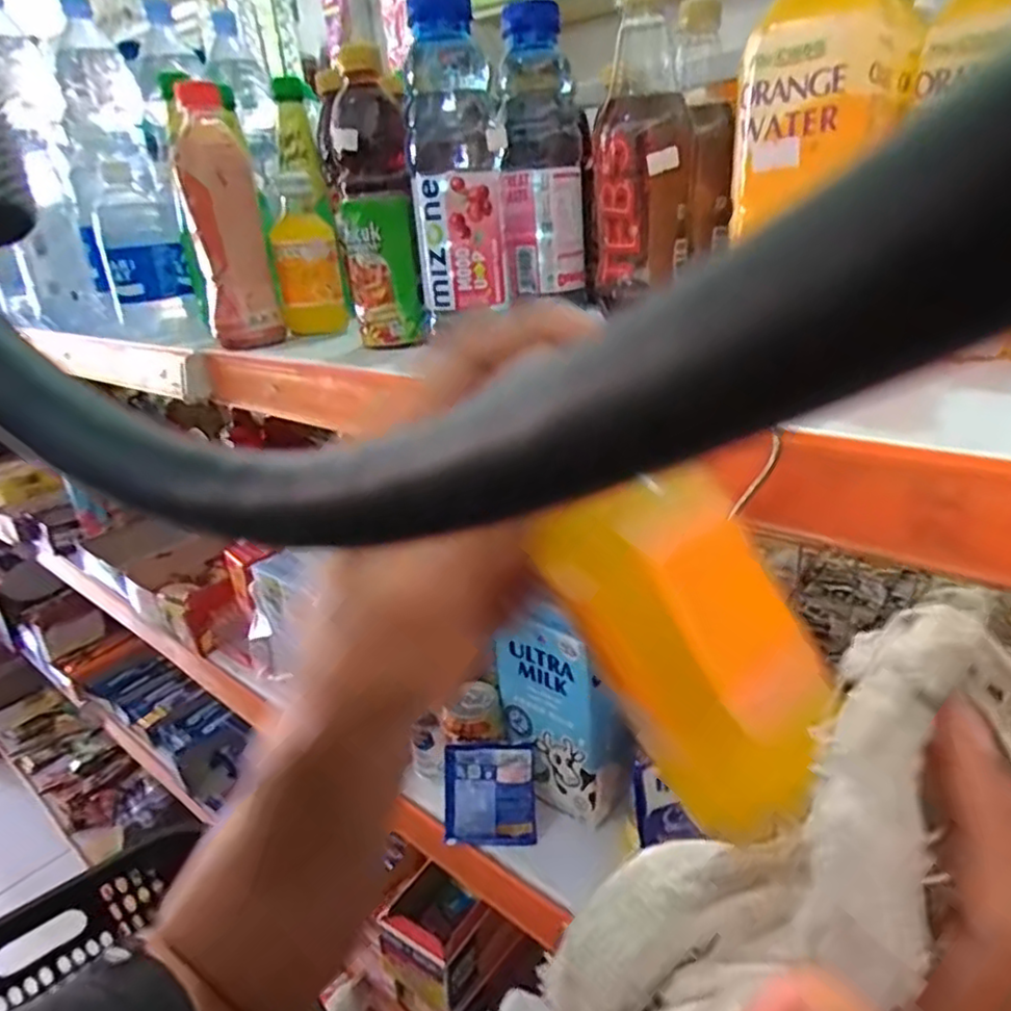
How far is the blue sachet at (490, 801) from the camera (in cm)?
57.0
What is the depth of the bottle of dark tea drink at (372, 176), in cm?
48.7
